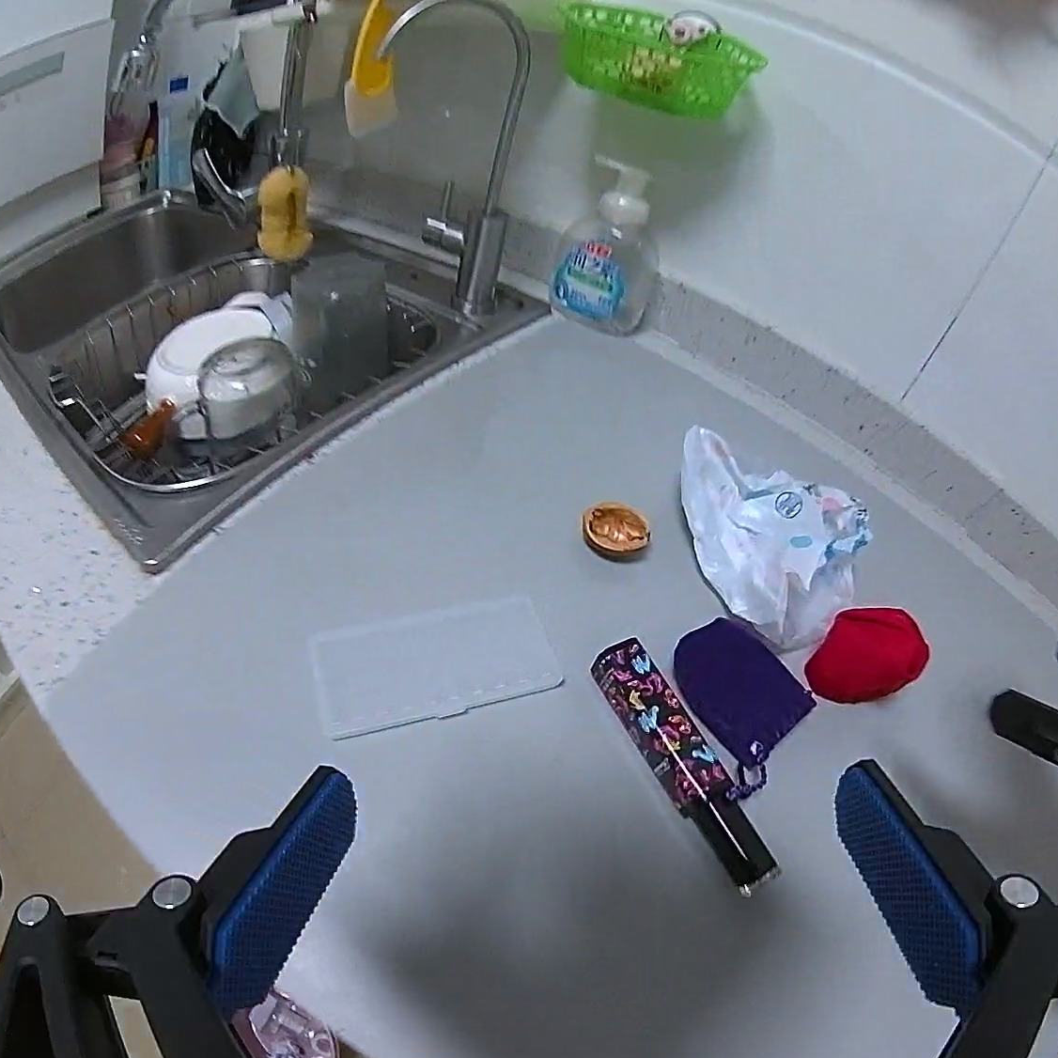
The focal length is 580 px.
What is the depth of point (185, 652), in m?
0.220
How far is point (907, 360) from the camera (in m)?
0.402
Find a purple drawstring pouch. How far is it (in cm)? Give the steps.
Location: (734, 684)
Opposite edges: (711, 622), (773, 749)
Apparent span = sqrt((773 - 711)^2 + (749 - 622)^2) = 141 px
Real span ≈ 7.1 cm
Depth = focal length * real span / apparent span = 580 * 7.1 / 141 = 29.2 cm
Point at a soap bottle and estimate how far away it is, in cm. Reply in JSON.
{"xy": [609, 256], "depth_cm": 41.4}
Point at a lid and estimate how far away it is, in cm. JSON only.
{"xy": [625, 205], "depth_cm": 38.5}
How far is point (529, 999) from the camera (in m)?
0.183
